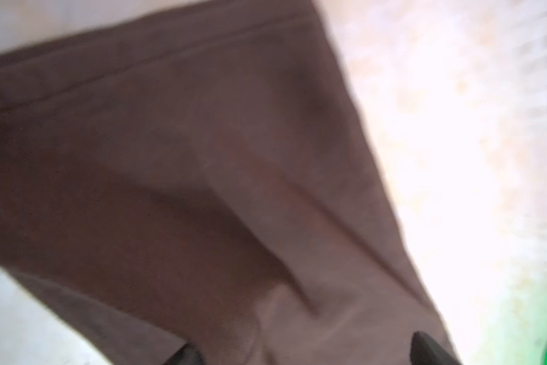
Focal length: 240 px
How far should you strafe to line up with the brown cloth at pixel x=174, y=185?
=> That's 0.079 metres to the left.
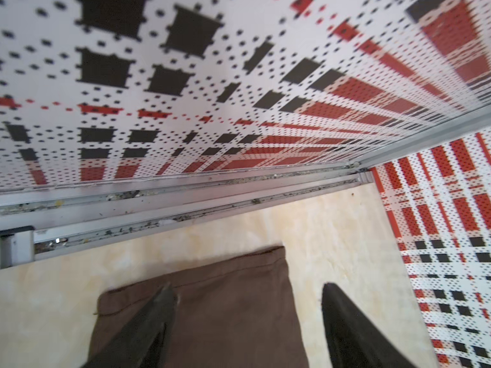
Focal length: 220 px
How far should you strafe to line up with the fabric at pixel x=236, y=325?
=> That's 0.012 metres to the left.
